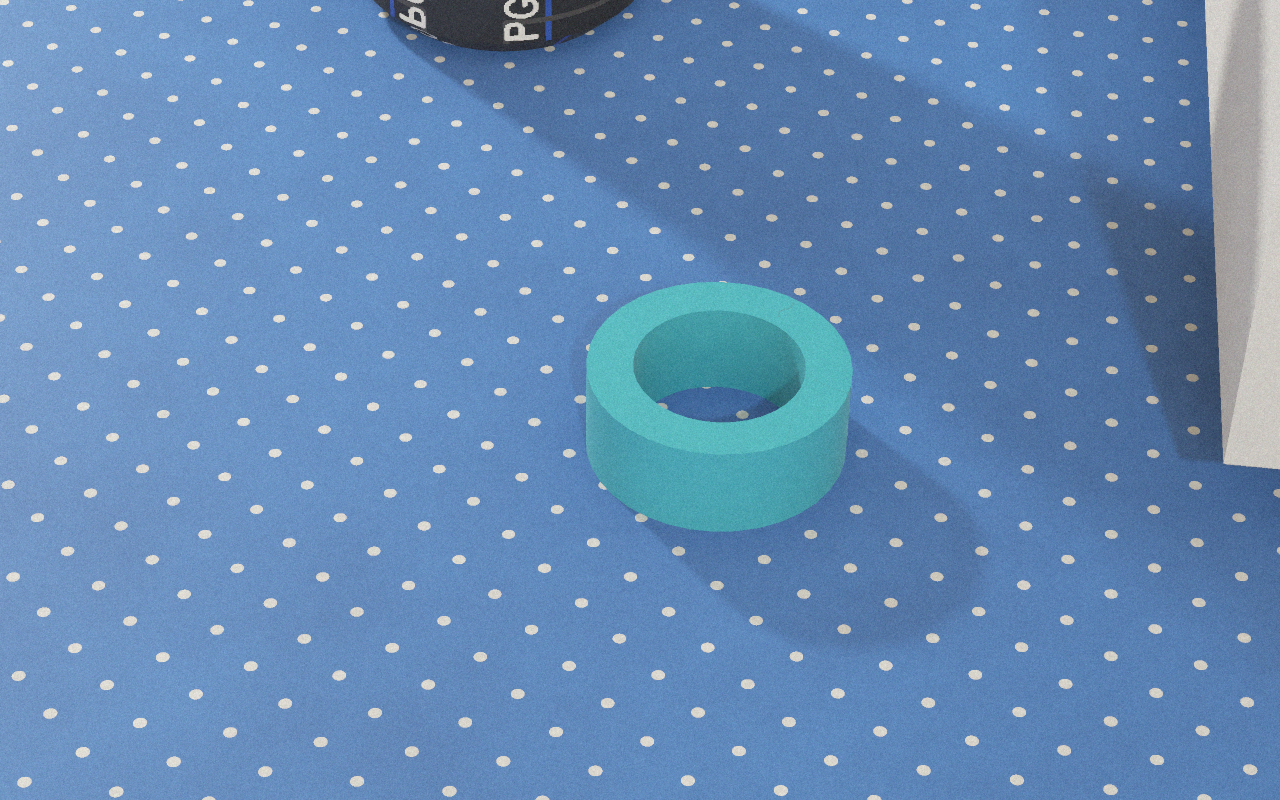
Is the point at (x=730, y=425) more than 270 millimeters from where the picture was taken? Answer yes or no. yes
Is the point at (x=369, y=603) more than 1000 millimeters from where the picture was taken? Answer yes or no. no
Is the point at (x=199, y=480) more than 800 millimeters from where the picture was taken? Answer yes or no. no
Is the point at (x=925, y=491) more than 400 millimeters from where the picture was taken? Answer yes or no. yes
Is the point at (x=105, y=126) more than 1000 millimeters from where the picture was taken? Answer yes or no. no
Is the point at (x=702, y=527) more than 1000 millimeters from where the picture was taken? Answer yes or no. no
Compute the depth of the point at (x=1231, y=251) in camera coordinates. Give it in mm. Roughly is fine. roughly 538 millimeters
